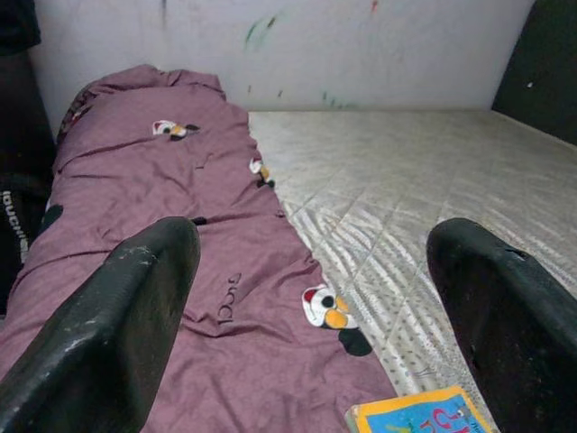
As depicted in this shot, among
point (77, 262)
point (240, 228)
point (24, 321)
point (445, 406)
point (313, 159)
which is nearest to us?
point (445, 406)

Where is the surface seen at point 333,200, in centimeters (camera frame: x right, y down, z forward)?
(9.8, -3.3, 83.1)

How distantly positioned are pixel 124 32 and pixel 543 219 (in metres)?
1.228

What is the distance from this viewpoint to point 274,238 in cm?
64.4

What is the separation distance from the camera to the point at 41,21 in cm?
100.1

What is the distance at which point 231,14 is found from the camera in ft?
3.740

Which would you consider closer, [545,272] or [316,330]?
[545,272]

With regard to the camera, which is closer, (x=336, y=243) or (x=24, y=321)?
(x=24, y=321)

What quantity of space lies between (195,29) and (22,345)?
100.1 cm

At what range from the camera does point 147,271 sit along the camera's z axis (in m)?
0.069

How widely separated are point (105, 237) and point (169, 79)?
26.93 inches

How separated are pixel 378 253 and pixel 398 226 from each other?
0.111 m

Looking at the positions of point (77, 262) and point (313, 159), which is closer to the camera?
point (77, 262)

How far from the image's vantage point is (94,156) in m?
0.843

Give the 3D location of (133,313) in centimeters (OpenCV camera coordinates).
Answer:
(-2.7, 1.7, 6.3)

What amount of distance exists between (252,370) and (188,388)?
75 millimetres

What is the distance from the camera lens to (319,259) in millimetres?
657

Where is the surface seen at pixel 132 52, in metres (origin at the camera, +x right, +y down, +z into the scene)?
(-0.477, -0.492, 1.109)

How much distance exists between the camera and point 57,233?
631 mm

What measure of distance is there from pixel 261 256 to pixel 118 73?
841 mm

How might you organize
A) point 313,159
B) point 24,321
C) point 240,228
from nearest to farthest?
point 24,321 < point 240,228 < point 313,159

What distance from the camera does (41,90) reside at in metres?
1.084

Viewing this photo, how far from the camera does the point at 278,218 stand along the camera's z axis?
706 mm
